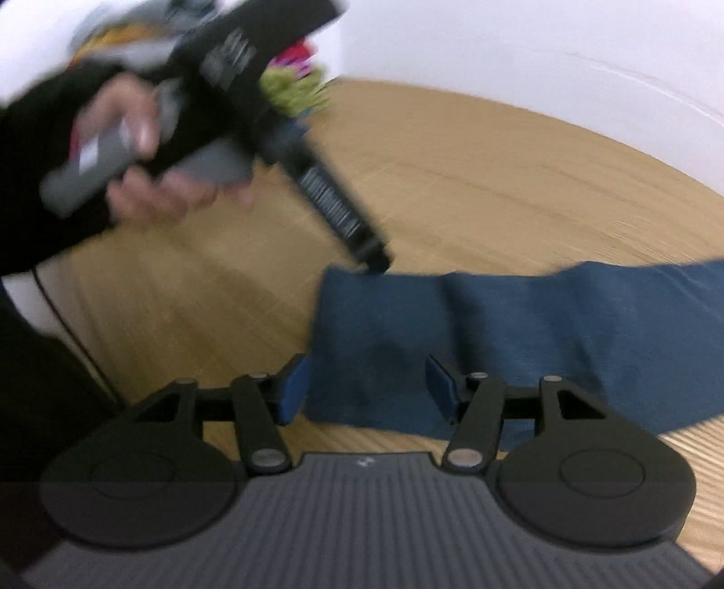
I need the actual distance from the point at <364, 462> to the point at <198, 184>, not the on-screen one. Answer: 16.6 cm.
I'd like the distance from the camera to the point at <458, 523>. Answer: 4.5 cm.
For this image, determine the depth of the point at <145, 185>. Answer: 14.6 cm.
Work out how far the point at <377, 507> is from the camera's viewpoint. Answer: 4.9 cm.
